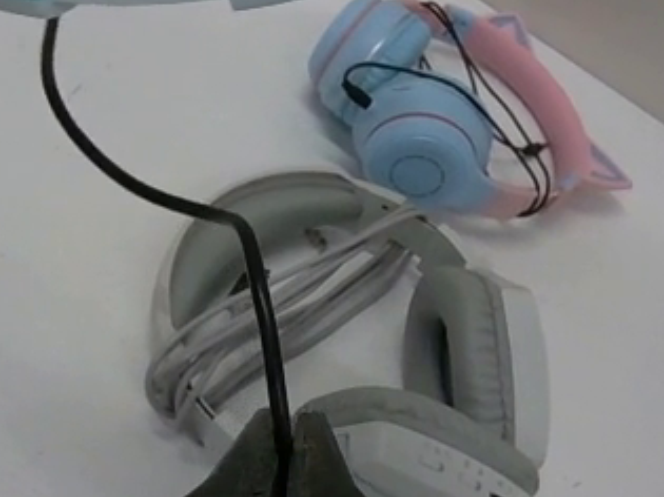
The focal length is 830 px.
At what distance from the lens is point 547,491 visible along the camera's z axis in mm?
463

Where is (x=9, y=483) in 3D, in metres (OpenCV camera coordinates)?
(-0.147, 0.107, 0.367)

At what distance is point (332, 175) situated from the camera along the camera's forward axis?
18.73 inches

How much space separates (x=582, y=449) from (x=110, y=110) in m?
0.348

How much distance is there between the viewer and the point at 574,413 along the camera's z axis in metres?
0.500

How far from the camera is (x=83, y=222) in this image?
1.493 ft

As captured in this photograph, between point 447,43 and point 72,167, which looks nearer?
point 72,167

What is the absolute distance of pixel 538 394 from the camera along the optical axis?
0.395 meters

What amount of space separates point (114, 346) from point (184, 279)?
0.168ft

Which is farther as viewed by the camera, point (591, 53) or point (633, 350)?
point (591, 53)

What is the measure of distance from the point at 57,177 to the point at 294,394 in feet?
0.588

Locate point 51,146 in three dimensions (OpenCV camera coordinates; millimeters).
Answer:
(-160, -58, 476)

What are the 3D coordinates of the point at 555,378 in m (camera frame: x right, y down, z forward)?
(0.138, 0.081, 0.510)

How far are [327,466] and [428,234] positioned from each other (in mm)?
373

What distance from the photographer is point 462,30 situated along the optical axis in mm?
628

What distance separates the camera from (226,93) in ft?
1.786

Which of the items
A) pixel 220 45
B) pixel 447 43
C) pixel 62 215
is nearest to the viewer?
pixel 62 215

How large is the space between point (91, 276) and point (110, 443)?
3.70 inches

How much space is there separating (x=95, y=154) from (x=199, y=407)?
172mm

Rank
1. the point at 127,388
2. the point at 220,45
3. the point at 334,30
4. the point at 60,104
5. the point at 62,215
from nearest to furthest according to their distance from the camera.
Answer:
the point at 127,388, the point at 62,215, the point at 60,104, the point at 334,30, the point at 220,45

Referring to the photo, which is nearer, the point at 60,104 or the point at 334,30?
the point at 60,104

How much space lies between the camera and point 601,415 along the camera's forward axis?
0.506 m

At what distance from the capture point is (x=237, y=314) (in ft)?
1.375
